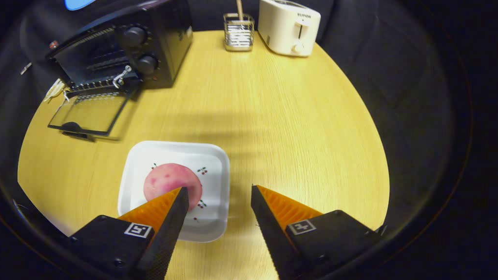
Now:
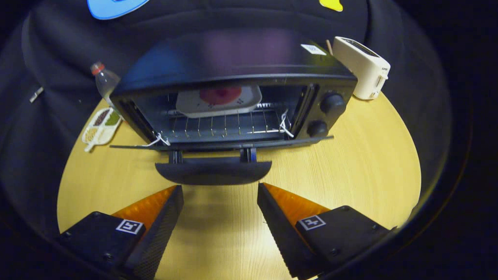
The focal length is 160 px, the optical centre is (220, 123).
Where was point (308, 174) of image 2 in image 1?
[141, 128]
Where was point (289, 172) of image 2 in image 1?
[128, 123]
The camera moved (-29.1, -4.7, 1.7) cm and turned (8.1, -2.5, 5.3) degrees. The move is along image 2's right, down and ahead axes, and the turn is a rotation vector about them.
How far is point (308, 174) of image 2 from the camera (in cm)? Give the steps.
Same point in image 1: (141, 128)
Lens distortion: too large to triangulate
Depth: about 25.0 cm
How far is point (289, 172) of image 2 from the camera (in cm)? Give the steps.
Same point in image 1: (128, 123)
Lens distortion: too large to triangulate
Depth: about 26.1 cm
